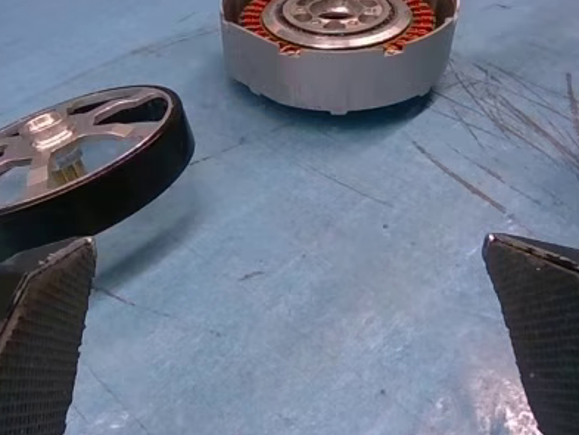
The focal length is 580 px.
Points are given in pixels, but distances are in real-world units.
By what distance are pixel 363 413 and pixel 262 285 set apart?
47 millimetres

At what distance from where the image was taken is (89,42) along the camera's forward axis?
11.16 inches

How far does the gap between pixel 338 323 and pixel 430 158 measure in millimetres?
80

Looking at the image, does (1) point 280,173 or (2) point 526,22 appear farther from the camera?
(2) point 526,22

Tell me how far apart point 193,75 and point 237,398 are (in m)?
0.160

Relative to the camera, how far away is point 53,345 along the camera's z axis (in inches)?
3.28

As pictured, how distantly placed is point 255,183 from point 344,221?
3.5 centimetres

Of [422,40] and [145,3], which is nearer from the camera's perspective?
[422,40]

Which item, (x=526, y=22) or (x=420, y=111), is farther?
(x=526, y=22)

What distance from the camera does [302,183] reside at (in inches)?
7.95

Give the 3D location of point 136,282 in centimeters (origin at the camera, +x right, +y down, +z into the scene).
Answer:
(-4.6, 1.9, 17.0)

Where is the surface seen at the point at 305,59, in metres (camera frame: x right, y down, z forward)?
(0.005, -0.055, 0.204)

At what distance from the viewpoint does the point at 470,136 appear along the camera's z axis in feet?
0.720

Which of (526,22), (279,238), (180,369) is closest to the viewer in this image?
(180,369)

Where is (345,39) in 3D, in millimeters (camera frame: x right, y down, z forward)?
(20, -66, 215)

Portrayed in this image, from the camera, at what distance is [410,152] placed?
0.700 feet

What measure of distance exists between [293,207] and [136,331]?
0.066 m

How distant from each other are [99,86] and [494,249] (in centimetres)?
19.9

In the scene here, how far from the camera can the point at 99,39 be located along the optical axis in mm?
286

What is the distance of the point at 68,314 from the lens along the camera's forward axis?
91 mm

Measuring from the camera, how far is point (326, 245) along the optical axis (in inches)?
7.11

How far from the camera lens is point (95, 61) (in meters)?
0.268

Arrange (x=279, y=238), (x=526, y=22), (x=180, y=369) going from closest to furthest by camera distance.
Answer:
(x=180, y=369), (x=279, y=238), (x=526, y=22)
